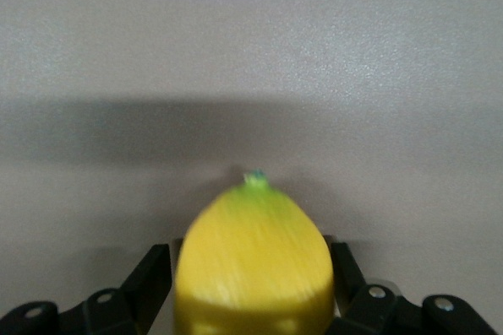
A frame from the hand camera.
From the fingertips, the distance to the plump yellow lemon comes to 55 mm.
